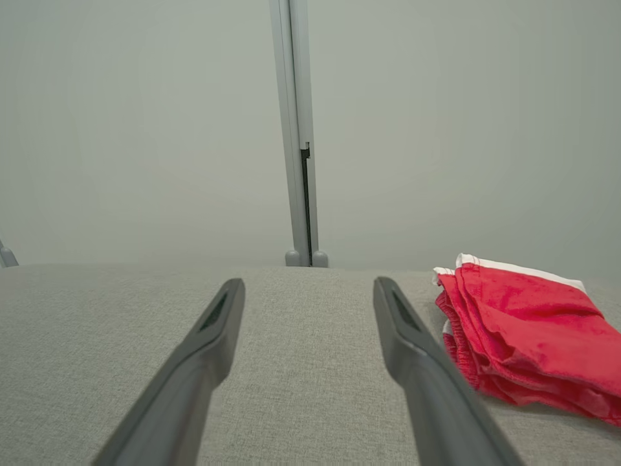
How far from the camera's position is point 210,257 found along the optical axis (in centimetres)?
84.9

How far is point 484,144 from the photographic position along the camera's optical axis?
63.8cm

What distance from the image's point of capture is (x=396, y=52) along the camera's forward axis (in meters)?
0.604

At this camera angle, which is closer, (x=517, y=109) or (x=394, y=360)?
(x=394, y=360)

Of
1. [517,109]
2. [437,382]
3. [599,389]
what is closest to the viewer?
[437,382]

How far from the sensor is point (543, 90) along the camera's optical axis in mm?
585

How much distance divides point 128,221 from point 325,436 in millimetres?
825

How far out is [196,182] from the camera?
774 mm

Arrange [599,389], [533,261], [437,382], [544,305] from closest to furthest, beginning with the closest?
1. [437,382]
2. [599,389]
3. [544,305]
4. [533,261]

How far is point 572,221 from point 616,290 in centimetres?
34.4

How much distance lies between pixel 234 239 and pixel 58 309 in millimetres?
461

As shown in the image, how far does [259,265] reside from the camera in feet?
2.748

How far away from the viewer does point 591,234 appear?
66.7 centimetres

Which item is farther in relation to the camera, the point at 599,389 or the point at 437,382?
the point at 599,389

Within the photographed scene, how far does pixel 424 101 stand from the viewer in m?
0.628

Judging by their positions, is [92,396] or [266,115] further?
[266,115]

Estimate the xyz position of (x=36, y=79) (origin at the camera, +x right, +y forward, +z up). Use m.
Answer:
(-0.662, 0.728, 0.372)

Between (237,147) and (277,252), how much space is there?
274mm

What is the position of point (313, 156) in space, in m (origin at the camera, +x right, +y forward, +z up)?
(0.006, 0.709, 0.168)

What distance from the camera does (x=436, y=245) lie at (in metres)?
0.738

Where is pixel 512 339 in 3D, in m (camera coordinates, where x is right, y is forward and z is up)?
(0.140, 0.224, -0.074)

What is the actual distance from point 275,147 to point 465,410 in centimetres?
69.6

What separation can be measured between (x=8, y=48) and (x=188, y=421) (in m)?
1.063
